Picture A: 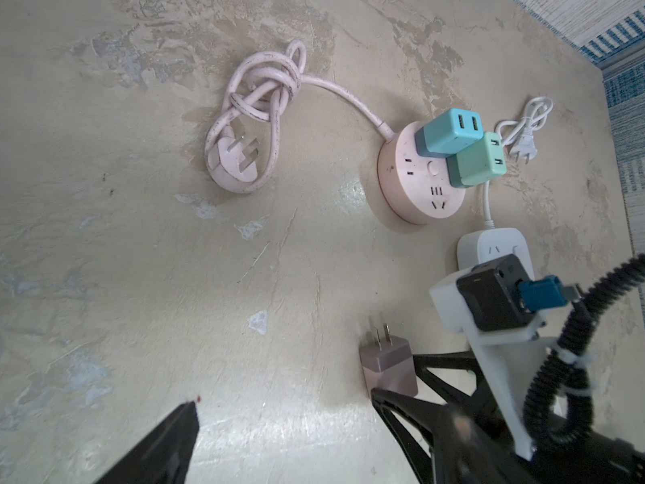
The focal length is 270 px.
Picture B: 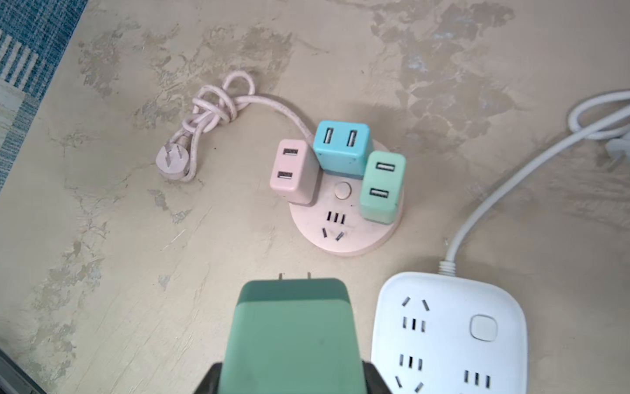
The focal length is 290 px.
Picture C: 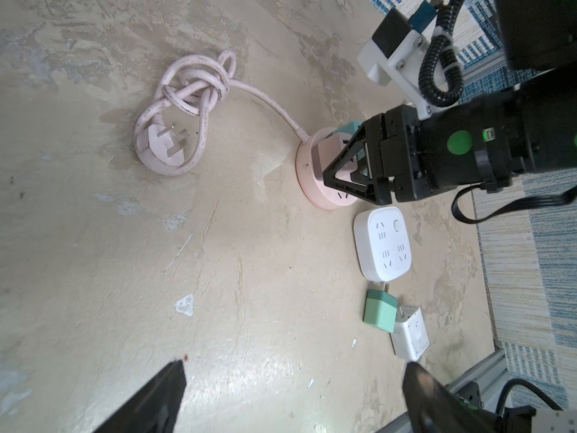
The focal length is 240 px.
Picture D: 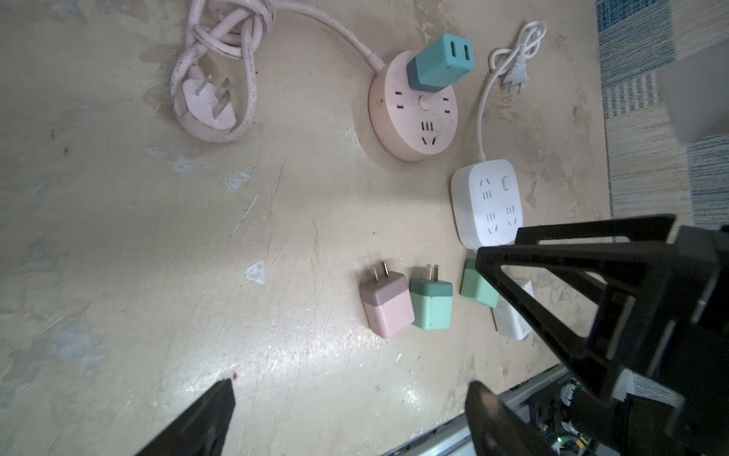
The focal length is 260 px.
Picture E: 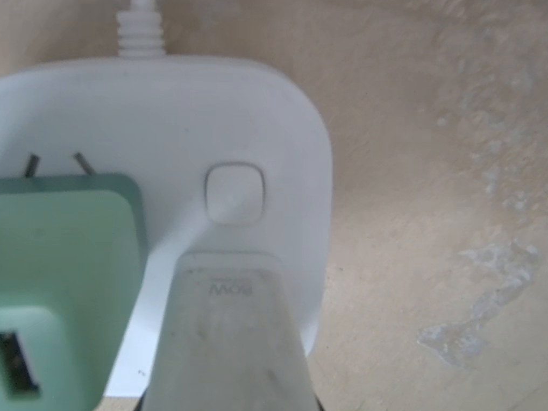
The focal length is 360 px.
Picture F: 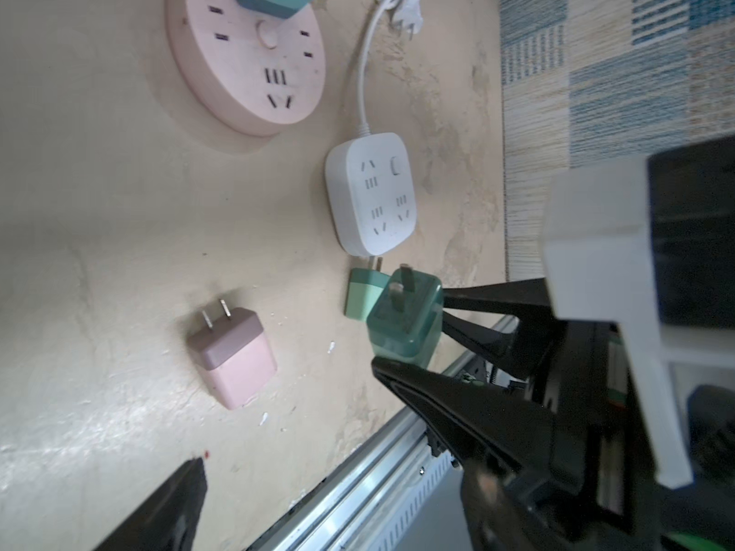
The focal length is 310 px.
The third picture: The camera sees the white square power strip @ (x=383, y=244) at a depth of 34.7 centimeters.
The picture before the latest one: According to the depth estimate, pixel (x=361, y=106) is 12.0 centimeters from the camera.
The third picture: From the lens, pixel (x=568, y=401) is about 53.5 centimeters away.
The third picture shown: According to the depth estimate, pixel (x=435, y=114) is 18.6 centimeters from the camera.
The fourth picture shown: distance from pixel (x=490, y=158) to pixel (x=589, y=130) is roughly 35.2 centimeters
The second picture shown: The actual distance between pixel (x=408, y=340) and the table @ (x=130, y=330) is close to 29.6 centimeters.
